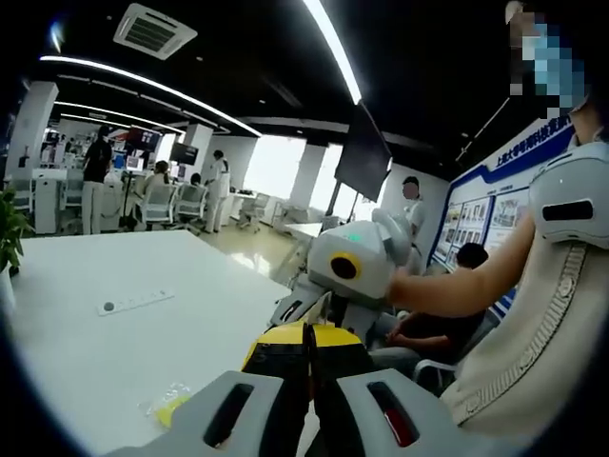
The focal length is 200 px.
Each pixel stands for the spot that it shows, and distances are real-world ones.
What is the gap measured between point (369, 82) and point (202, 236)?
369.7 cm

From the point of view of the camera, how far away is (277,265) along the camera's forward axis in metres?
3.21

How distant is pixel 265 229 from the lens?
5317 millimetres

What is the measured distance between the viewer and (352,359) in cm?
6.1

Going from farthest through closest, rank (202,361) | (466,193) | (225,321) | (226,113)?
(226,113), (466,193), (225,321), (202,361)

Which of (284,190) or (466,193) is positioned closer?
(466,193)

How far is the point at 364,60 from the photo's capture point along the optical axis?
1.68m

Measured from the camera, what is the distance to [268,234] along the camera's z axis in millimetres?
4908

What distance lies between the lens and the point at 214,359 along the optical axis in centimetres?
37.5

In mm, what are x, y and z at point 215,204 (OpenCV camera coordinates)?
(-1785, -468, 3563)

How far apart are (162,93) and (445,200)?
7.47 metres

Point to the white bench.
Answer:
(114, 343)

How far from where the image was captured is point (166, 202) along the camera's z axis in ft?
7.38

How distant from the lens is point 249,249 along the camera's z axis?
11.523 feet

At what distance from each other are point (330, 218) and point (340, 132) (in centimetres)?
426.0

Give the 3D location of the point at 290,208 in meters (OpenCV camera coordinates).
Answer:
(-0.462, -0.531, 5.174)

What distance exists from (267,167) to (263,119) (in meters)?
1.47

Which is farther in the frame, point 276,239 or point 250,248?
point 276,239
